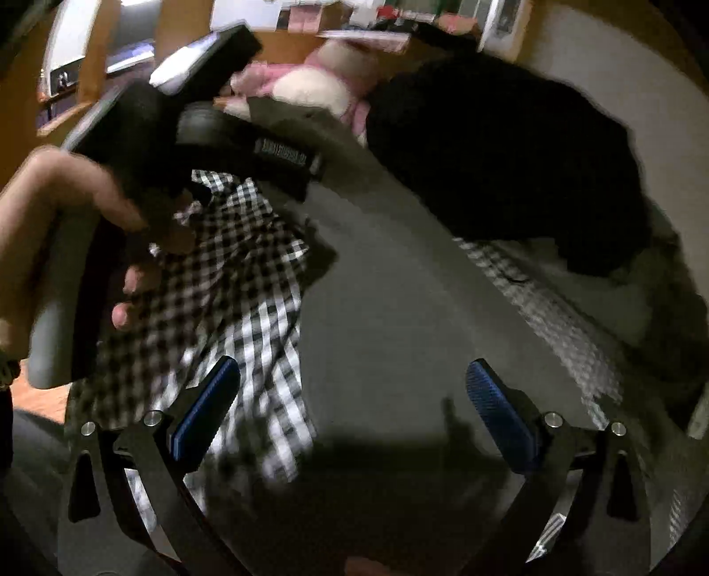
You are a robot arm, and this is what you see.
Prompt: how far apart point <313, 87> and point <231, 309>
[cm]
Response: 35.9 cm

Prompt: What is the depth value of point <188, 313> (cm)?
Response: 16.5 cm

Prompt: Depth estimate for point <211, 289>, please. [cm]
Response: 17.9 cm

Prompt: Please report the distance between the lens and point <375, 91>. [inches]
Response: 14.3 in

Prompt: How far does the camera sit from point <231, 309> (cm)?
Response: 17.7 cm

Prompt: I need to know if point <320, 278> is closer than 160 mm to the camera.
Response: No

